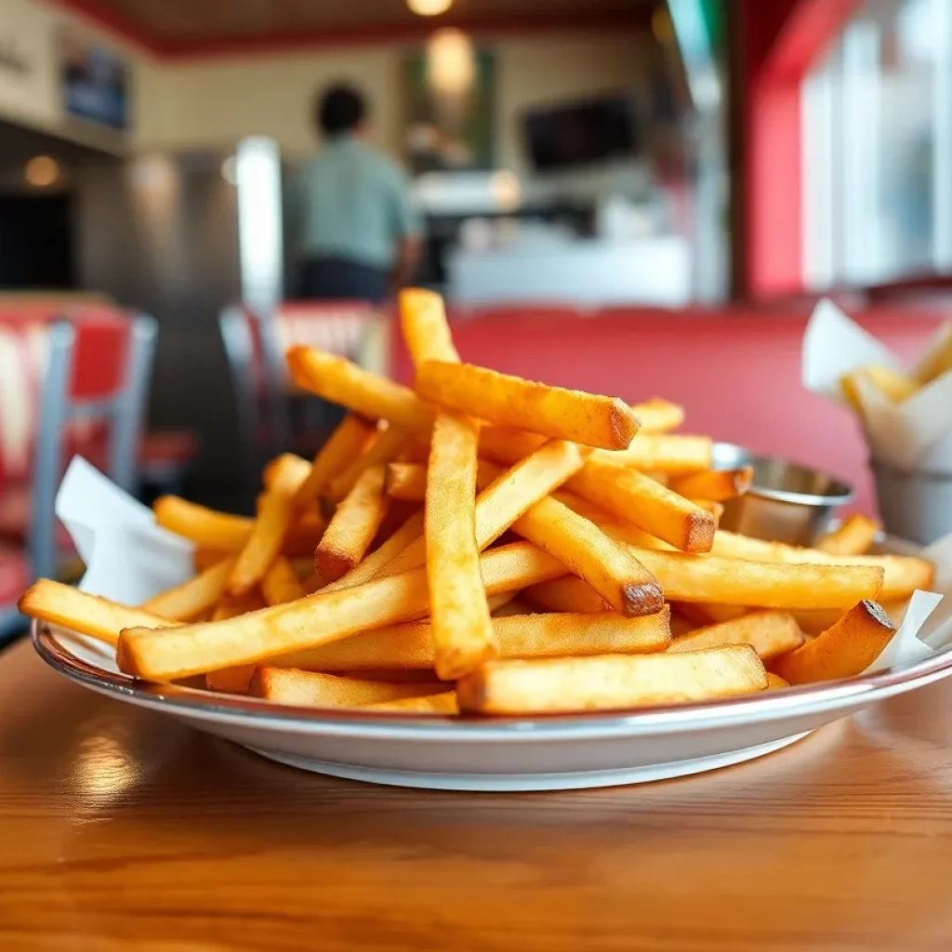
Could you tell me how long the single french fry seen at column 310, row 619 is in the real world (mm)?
118 mm
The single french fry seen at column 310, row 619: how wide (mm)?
12 mm
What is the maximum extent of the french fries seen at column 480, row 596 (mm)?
245 mm
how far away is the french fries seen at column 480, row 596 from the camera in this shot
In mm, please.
452 mm
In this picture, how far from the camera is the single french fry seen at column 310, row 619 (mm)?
456 mm
